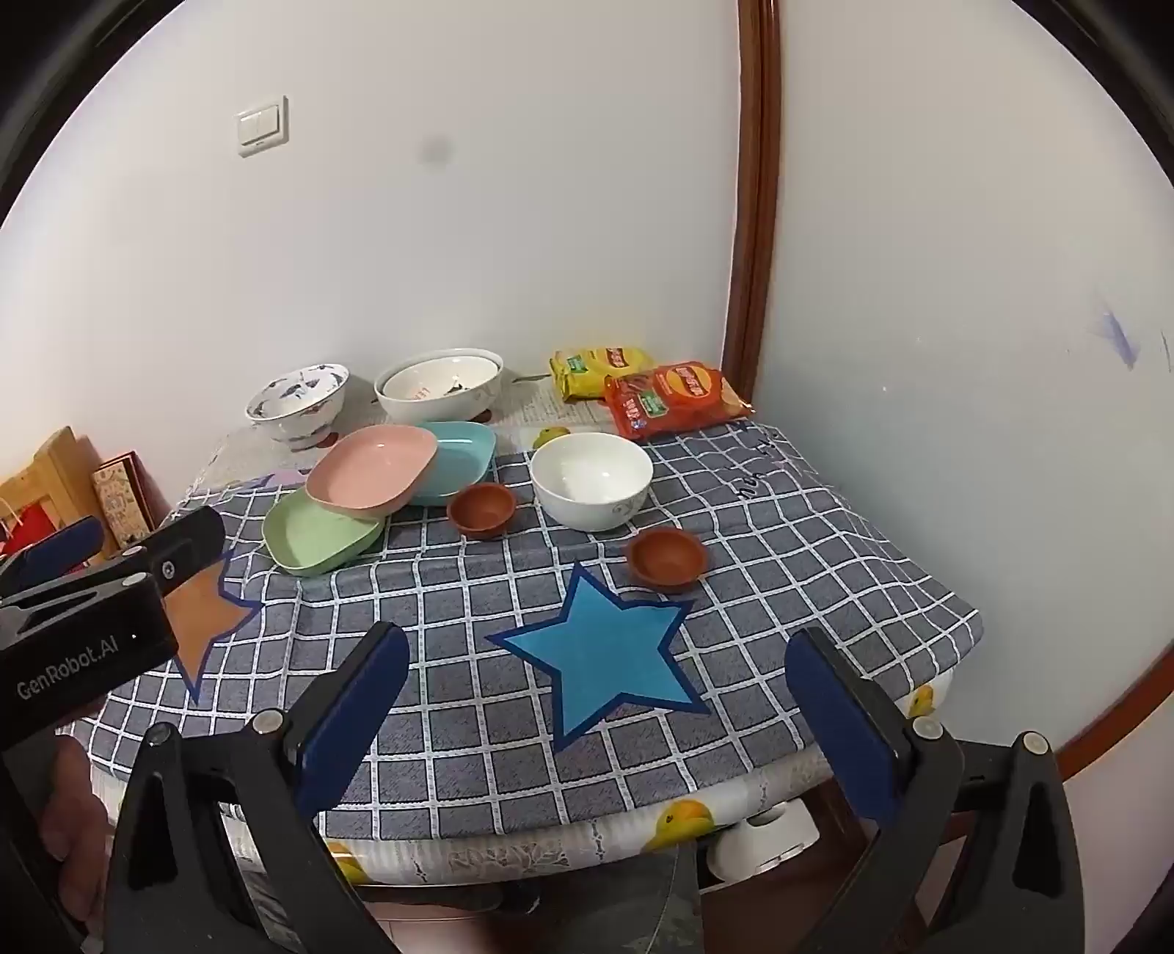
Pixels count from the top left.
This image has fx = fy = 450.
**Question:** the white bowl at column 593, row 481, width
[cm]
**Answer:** Roughly 11.8 cm

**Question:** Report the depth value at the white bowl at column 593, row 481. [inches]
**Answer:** Roughly 19.4 in

